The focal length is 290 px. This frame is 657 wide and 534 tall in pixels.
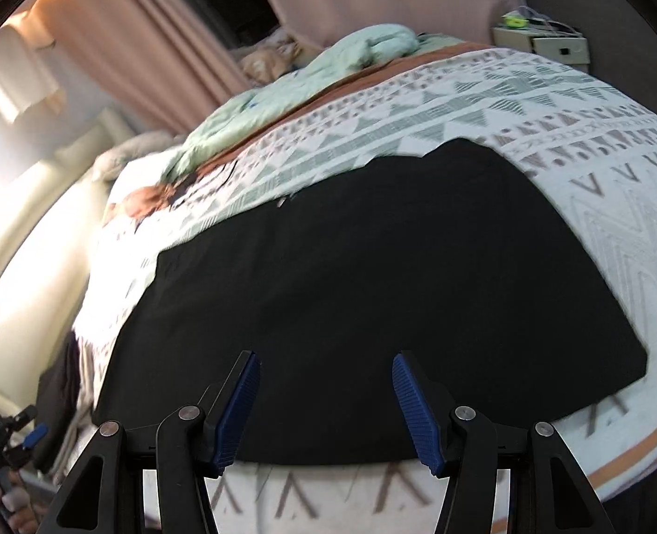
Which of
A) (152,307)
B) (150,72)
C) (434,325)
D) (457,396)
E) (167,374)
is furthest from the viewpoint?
(150,72)

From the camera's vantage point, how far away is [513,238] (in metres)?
0.215

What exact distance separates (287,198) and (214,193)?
1.285 ft

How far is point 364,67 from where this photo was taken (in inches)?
34.64

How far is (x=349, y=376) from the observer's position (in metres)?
0.209

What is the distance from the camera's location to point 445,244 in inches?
9.70

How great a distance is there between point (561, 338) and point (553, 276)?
5.3 centimetres

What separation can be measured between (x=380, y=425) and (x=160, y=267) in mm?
485

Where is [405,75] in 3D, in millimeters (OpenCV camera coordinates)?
(212, -531, 646)

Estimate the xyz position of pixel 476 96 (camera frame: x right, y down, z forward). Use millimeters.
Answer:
(290, -338, 437)

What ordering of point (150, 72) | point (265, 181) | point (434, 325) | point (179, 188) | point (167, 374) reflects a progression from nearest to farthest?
point (434, 325) → point (167, 374) → point (265, 181) → point (179, 188) → point (150, 72)

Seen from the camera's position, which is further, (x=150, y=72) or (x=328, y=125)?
(x=150, y=72)

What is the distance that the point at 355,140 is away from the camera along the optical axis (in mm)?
526

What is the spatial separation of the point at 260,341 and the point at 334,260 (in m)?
0.112

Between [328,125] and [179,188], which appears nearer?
[328,125]

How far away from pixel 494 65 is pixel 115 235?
4.421ft

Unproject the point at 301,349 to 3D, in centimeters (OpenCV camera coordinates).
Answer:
(-2.4, 7.3, 24.5)

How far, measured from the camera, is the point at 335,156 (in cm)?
51.2

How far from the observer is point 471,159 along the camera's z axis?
0.307m

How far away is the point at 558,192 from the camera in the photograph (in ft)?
0.734

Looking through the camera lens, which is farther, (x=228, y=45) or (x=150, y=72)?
(x=228, y=45)

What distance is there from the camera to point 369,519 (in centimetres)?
13.7

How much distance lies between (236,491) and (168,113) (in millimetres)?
1929
